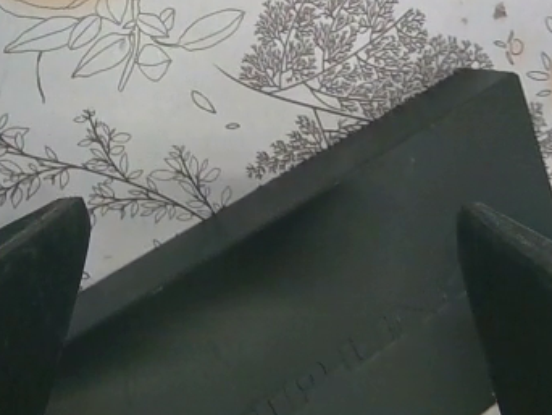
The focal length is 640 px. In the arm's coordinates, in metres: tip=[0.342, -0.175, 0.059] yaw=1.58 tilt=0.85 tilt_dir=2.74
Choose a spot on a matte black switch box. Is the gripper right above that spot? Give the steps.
Matte black switch box: at (283, 357)
Where the gripper would land: (216, 189)
Gap right in the picture ≈ 0.007 m
Gap up in the picture ≈ -0.039 m
Picture right, in the arm's axes = (cos(yaw), sin(yaw)) = (cos(1.58), sin(1.58)) = (-0.009, 1.000)
Picture up, in the arm's axes = (-sin(yaw), cos(yaw)) = (-1.000, -0.009)
Move = gap right × picture right + gap up × picture up = 0.007 × (-0.009, 1.000) + (-0.039) × (-1.000, -0.009) = (0.039, 0.007) m
Target = tip + move = (0.342, -0.175) + (0.039, 0.007) = (0.381, -0.168) m
Length of the move = √(0.039² + 0.007²) = 0.040 m
Lined up (within 0.02 m)? 0.040 ≥ 0.02, so no
